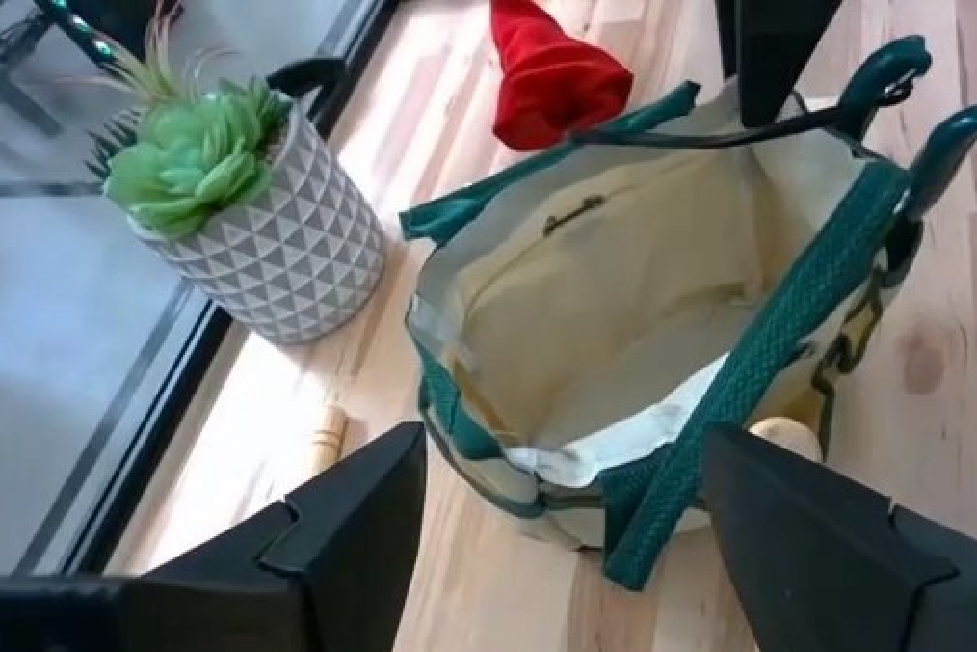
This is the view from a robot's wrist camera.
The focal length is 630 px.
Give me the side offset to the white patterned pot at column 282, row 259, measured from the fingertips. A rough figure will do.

154 mm left

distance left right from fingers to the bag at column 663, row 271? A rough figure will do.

70 mm right

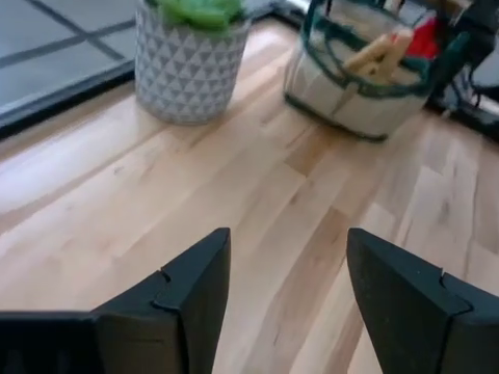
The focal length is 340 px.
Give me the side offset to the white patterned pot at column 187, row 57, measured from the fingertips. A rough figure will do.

88 mm left

